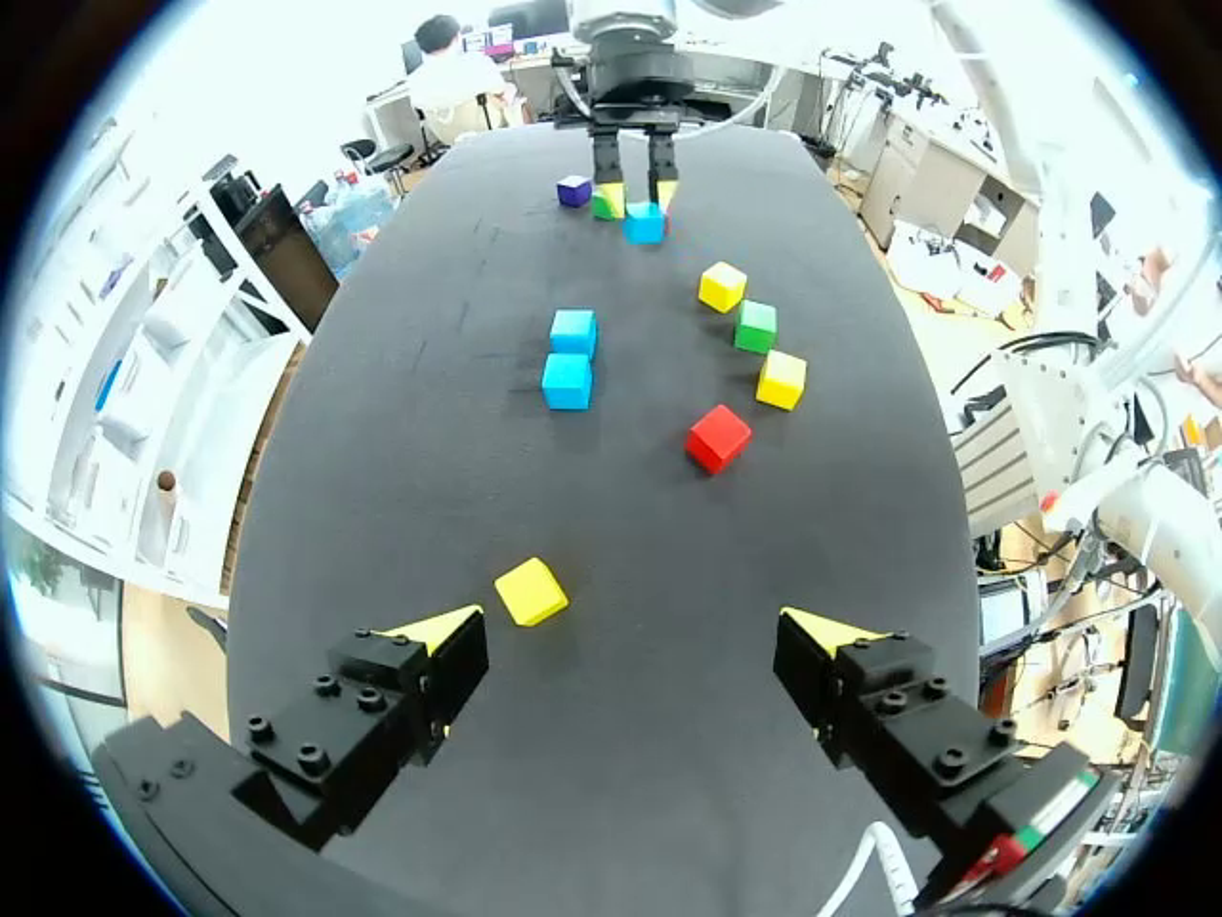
Operator: If the photo were rotated 90 degrees clockwise, which would be further right: the red cube seen at (718, 434) or the end yellow cube seen at (722, 285)?
Robot: the end yellow cube
Operator: If every pixel's x is replaced by image width minus x, does the green cube seen at (757, 319) then sit to the right or left of the blue cube seen at (566, 371)?
Robot: left
